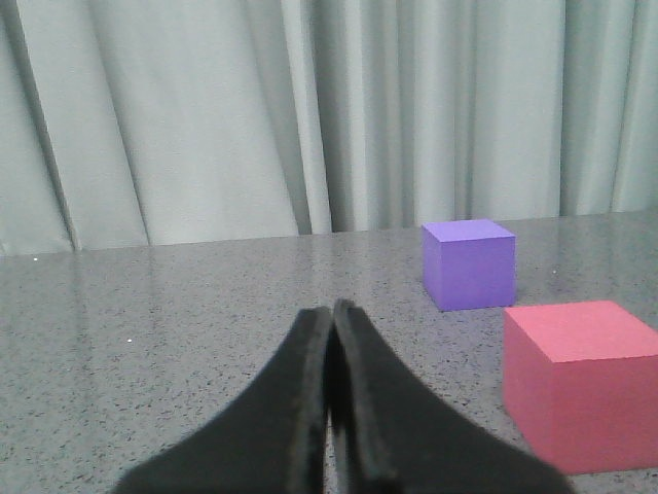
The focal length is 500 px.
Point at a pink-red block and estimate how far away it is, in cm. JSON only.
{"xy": [581, 359], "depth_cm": 22.1}
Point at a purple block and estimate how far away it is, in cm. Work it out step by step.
Pixel: (469, 273)
Endpoints: (423, 266), (515, 263)
Size in the image = sqrt((515 - 423)^2 + (266 - 263)^2) = 92 px
Physical size ≈ 7.9 cm
Distance from the camera = focal length * physical size / size in the image = 500 * 7.9 / 92 = 42.9 cm
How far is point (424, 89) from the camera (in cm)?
63.9
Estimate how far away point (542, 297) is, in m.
0.428
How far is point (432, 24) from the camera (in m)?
0.614
